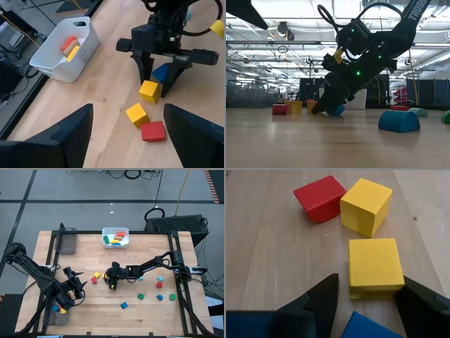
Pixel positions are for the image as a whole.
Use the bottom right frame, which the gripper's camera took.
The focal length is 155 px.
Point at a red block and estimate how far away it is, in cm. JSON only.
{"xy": [320, 198], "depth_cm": 12.6}
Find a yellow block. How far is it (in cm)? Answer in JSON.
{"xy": [398, 278], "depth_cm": 8.2}
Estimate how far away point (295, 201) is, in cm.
15.5
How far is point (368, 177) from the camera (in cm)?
17.2
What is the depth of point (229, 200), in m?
0.156
